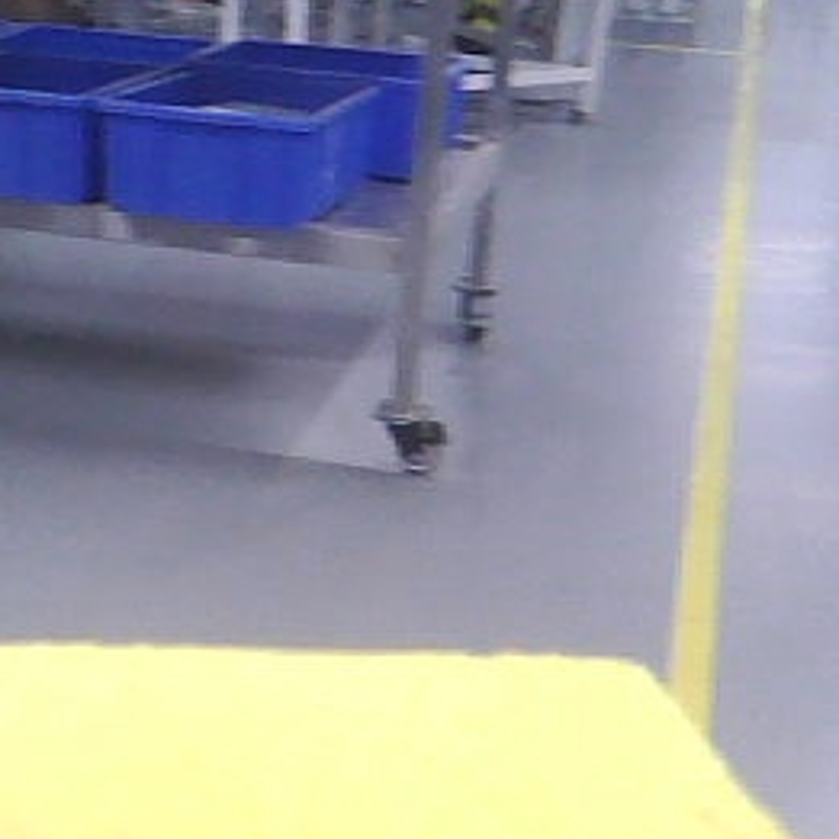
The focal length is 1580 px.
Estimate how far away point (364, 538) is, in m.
2.34
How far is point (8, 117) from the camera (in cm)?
241.5
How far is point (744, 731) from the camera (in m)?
1.91
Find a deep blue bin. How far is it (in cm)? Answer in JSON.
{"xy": [207, 143], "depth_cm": 234.4}
